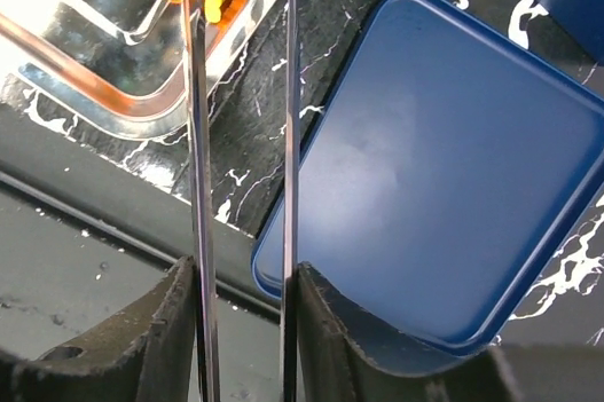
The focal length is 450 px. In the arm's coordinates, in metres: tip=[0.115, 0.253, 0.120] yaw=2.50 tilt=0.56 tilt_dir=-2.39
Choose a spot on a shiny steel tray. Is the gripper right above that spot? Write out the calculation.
Shiny steel tray: at (72, 18)
Spot straight below the gripper: (227, 185)
Gap right in the image ≈ -0.072 m
Gap up in the image ≈ 0.088 m
Image right, in the arm's axes = (cos(yaw), sin(yaw)) = (cos(2.50), sin(2.50)) = (-0.801, 0.598)
Image up, in the arm's axes = (-sin(yaw), cos(yaw)) = (-0.598, -0.801)
Move = gap right × image right + gap up × image up = -0.072 × (-0.801, 0.598) + 0.088 × (-0.598, -0.801) = (0.005, -0.114) m
Target = tip + move = (0.115, 0.253) + (0.005, -0.114) = (0.120, 0.139) m
Length of the move = √(0.005² + (-0.114)²) = 0.114 m
Lined up (within 0.02 m)? 0.114 ≥ 0.02, so no
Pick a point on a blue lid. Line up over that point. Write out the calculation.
Blue lid: at (457, 157)
Spot straight below the gripper: (227, 185)
Gap right in the image ≈ 0.139 m
Gap up in the image ≈ 0.011 m
Image right, in the arm's axes = (cos(yaw), sin(yaw)) = (cos(2.50), sin(2.50)) = (-0.801, 0.598)
Image up, in the arm's axes = (-sin(yaw), cos(yaw)) = (-0.598, -0.801)
Move = gap right × image right + gap up × image up = 0.139 × (-0.801, 0.598) + 0.011 × (-0.598, -0.801) = (-0.118, 0.074) m
Target = tip + move = (0.115, 0.253) + (-0.118, 0.074) = (-0.003, 0.327) m
Length of the move = √((-0.118)² + 0.074²) = 0.139 m
Lined up already (within 0.02 m)? 0.139 ≥ 0.02, so no
